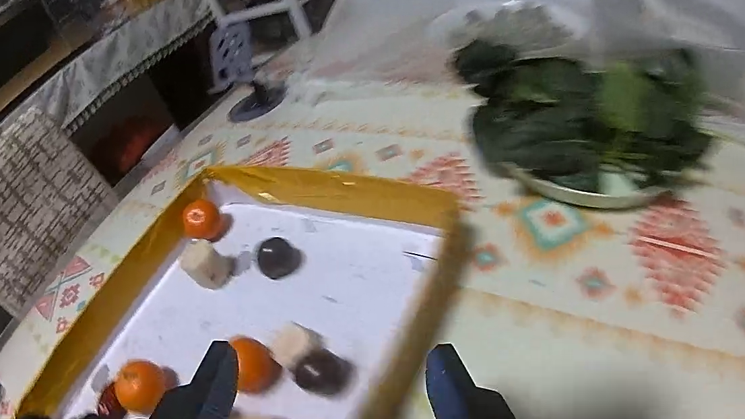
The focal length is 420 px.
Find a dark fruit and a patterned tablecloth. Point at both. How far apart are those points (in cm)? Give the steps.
Dark fruit: at (277, 257), depth ≈ 27.6 cm
Patterned tablecloth: at (673, 291), depth ≈ 18.0 cm
Offset in the image plane ≈ 23.8 cm
Depth offset = 27.6 − 18.0 = 9.6 cm
Distance = √(offset in the image plane² + depth offset²) = √(23.8² + 9.6²) = 25.7 cm
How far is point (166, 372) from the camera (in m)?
0.263
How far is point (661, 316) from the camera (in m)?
0.176
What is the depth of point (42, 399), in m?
0.245
